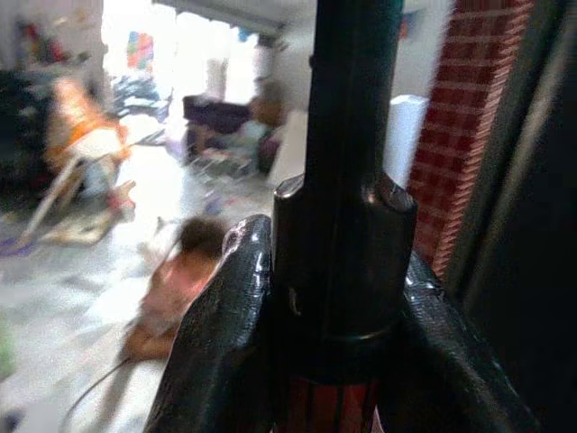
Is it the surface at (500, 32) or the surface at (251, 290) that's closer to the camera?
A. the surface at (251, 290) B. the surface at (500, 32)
A
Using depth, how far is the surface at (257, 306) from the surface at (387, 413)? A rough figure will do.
3 centimetres
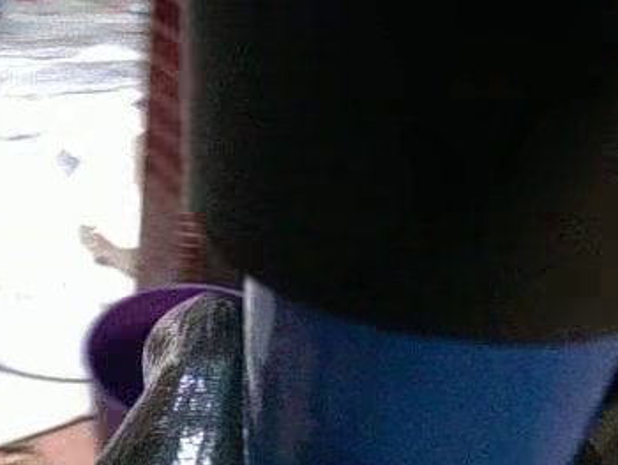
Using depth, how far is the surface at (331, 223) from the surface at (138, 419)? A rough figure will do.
3 centimetres
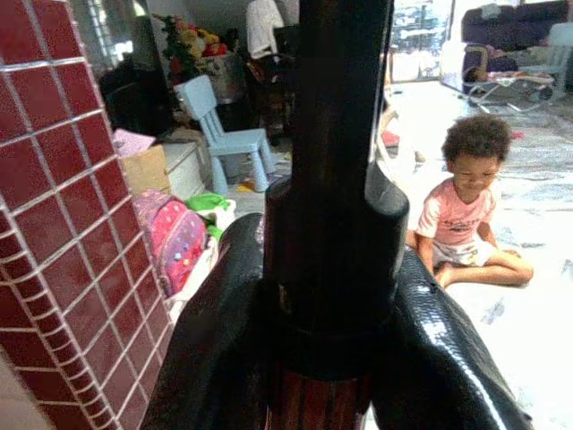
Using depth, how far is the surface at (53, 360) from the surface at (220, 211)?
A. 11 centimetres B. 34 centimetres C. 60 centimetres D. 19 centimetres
C
